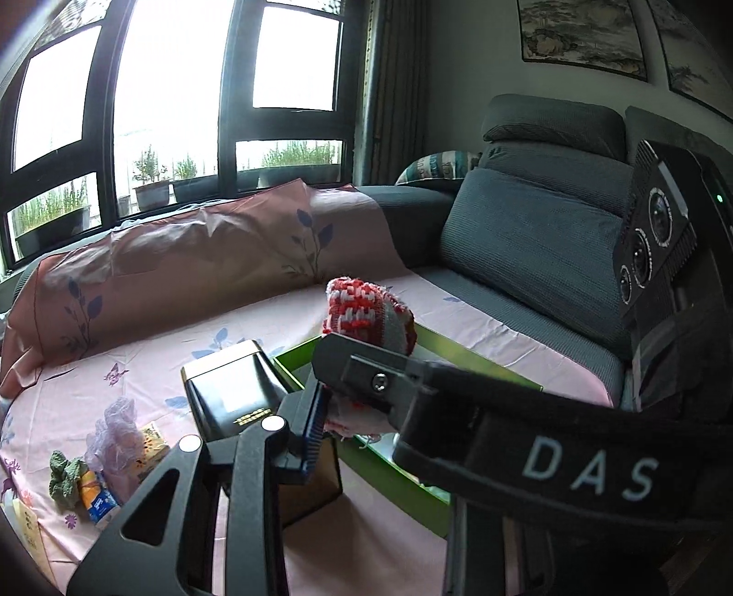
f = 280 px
The straight-line distance between the pink sheet at column 151, row 361 and the black carton at column 233, row 390 is 316 mm.
The straight-line distance between the yellow tissue pack at column 153, row 442 and the surface at column 276, row 124 is 1304 mm.
The straight-line distance between the grey sofa at column 526, row 239 and the surface at column 465, row 96 is 896 mm.
The straight-line distance between the surface at column 303, row 295 and the surface at column 470, row 361 is 384 mm.
The straight-line distance between the surface at column 376, row 172 and the surface at column 238, row 300 is 947 mm.
By my estimate, the pink sheet at column 151, row 361 is 376 mm from the camera.
